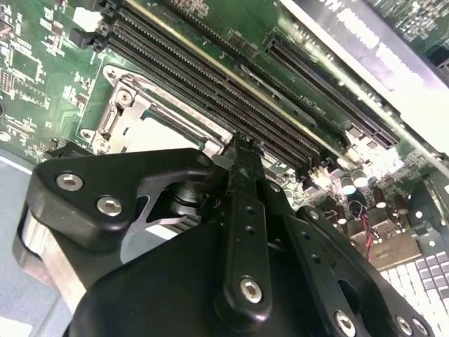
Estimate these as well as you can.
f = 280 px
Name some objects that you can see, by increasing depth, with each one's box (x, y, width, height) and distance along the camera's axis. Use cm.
- black RAM slot: [266, 35, 132, 113], 12.5 cm
- green motherboard: [0, 0, 448, 206], 17.0 cm
- silver metal bracket: [80, 65, 152, 92], 17.5 cm
- black capacitor: [373, 187, 14, 22], 18.0 cm
- black capacitor: [347, 190, 20, 29], 18.3 cm
- black capacitor: [394, 194, 14, 21], 18.3 cm
- black capacitor: [335, 205, 12, 20], 19.6 cm

